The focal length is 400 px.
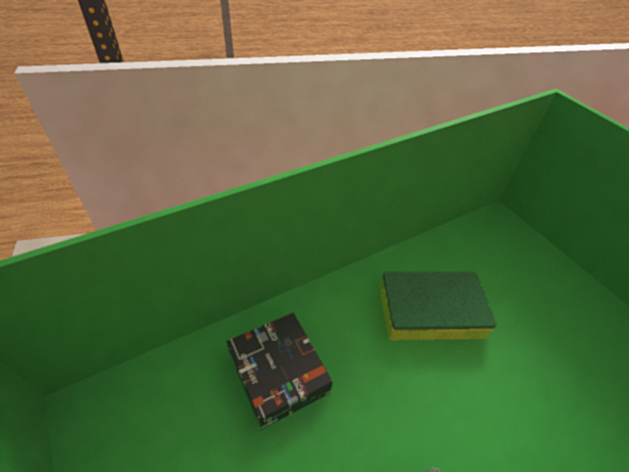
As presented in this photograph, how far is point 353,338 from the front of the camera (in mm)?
415

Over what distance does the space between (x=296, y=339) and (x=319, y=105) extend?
1.437 feet

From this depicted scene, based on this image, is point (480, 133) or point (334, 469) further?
point (480, 133)

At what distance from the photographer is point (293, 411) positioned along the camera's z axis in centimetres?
35.8

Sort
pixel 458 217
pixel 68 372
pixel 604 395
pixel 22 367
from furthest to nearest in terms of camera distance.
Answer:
pixel 458 217 → pixel 604 395 → pixel 68 372 → pixel 22 367

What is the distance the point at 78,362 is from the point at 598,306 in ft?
1.80

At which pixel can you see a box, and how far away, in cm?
(278, 369), 35.9 cm

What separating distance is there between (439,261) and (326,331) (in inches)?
6.87

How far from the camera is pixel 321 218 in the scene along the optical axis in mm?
389

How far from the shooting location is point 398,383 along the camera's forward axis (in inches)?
15.18

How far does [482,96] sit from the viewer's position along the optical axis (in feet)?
2.40

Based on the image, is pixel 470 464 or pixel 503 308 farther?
pixel 503 308

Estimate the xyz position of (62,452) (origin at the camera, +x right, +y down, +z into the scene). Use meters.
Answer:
(-0.210, 0.181, 0.331)

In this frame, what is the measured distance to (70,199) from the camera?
1853mm

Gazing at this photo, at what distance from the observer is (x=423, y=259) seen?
19.38 inches

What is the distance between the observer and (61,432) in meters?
0.34

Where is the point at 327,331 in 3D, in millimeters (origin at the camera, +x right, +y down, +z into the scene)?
(14, 101, 418)

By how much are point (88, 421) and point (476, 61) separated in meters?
0.73

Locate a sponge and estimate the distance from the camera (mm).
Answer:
(435, 306), 414 mm
